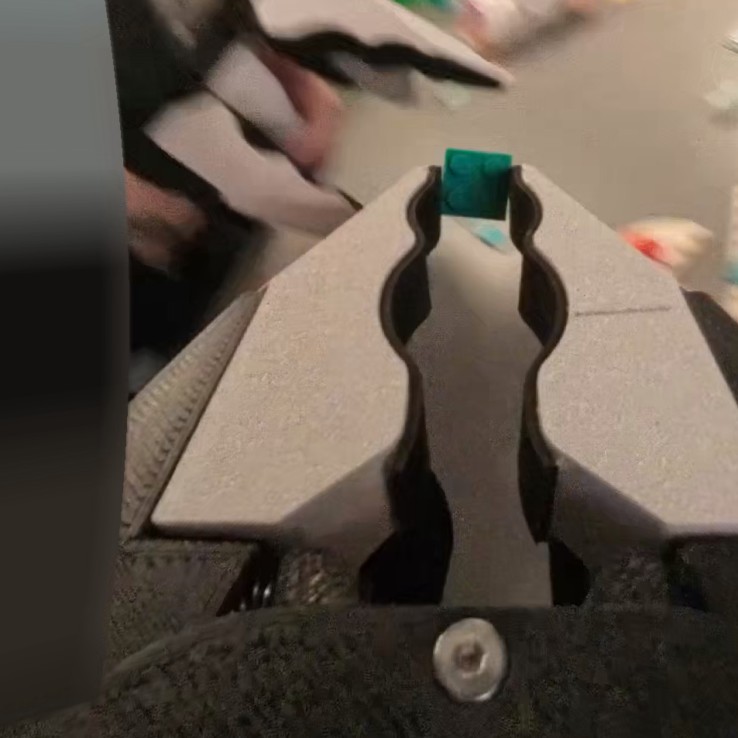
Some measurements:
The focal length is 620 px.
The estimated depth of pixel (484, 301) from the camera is 27.6 cm.
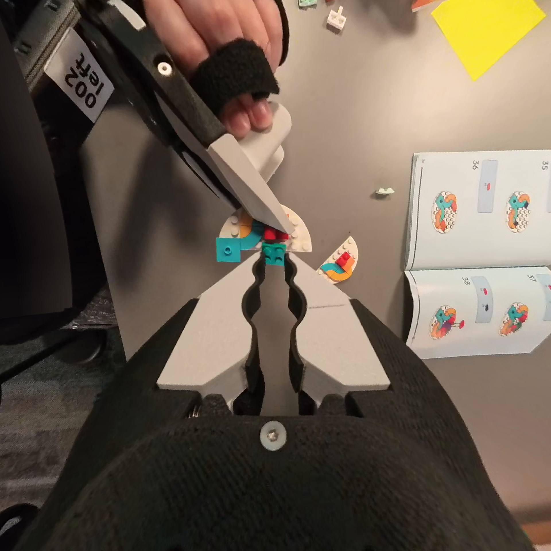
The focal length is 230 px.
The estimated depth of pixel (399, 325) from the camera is 28.5 cm.
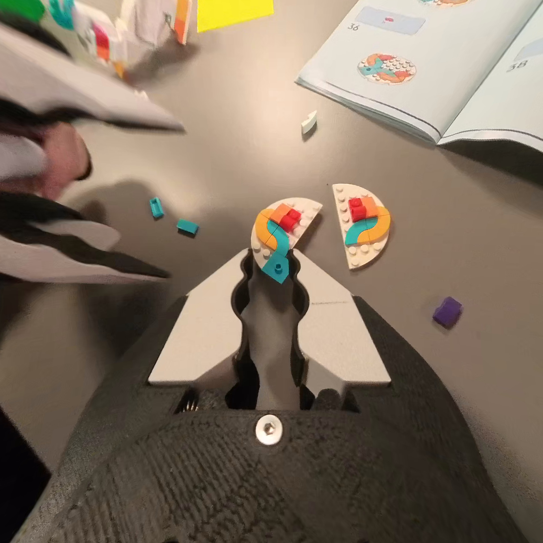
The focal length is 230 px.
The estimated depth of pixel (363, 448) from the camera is 4.7 cm.
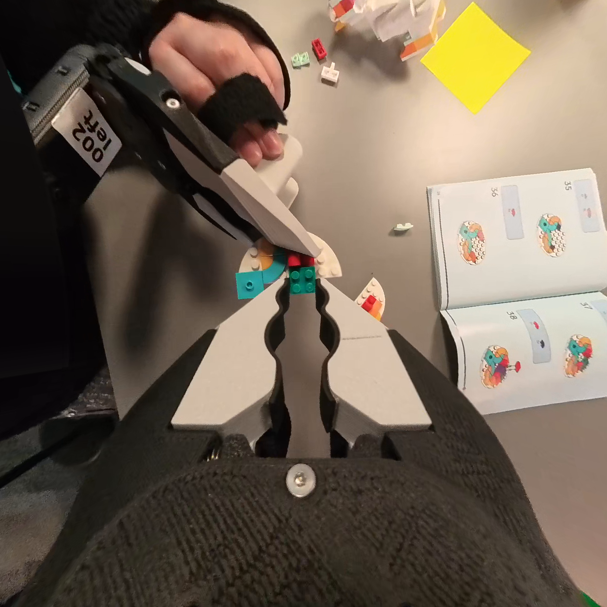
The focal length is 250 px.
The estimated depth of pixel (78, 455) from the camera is 88.5 cm.
